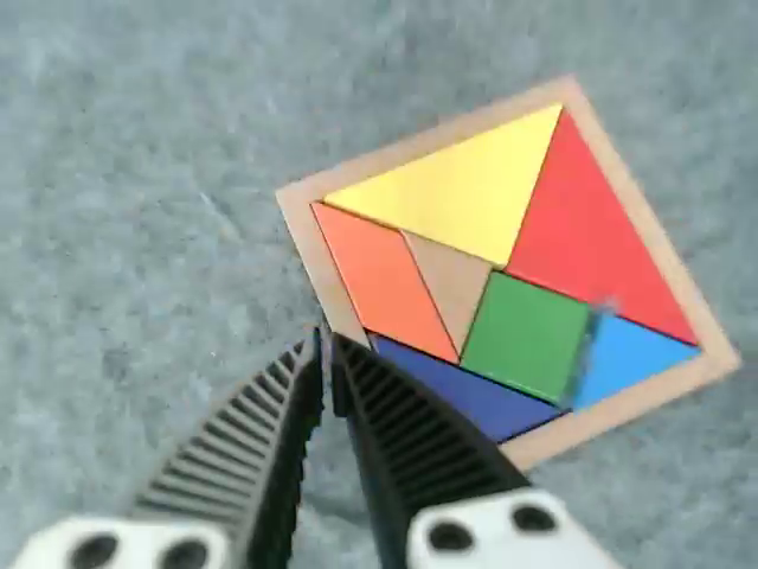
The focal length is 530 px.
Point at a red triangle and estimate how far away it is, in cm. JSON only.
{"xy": [580, 248], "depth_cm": 18.6}
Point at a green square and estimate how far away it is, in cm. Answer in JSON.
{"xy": [527, 328], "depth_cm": 17.9}
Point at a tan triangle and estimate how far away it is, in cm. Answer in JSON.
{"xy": [454, 275], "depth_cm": 18.4}
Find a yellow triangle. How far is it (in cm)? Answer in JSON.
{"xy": [462, 196], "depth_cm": 19.1}
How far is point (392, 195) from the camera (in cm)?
19.1
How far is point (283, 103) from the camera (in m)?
0.212
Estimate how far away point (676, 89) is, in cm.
21.1
